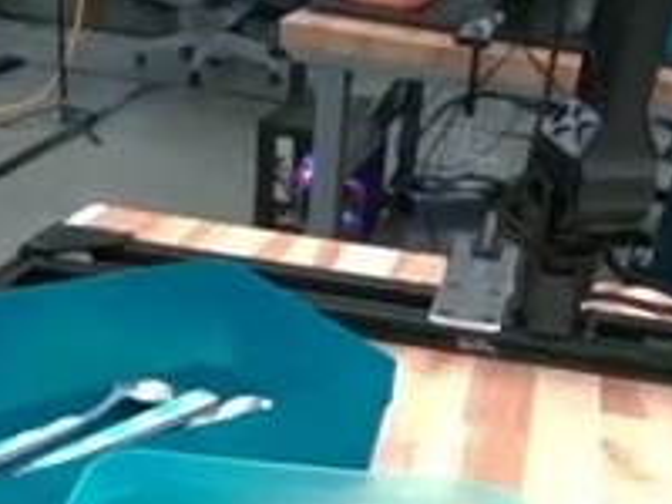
In camera coordinates, the spot at pixel 408,75 has a depth of 2.00 m.
In camera coordinates, the spot at pixel 472,15 has a depth of 2.18 m.
In camera coordinates, the spot at pixel 89,488 has a depth of 0.46 m.
In camera coordinates, the spot at pixel 663,15 has a depth of 0.66 m.
In camera coordinates, the spot at pixel 646,425 has a depth of 0.67 m.
In camera coordinates, the spot at pixel 354,48 has a depth of 2.00 m.
As the crow flies, the spot at pixel 89,488 to the spot at pixel 663,15 is 0.43 m.
From where the picture was taken, the spot at pixel 213,62 is about 4.91 m away.
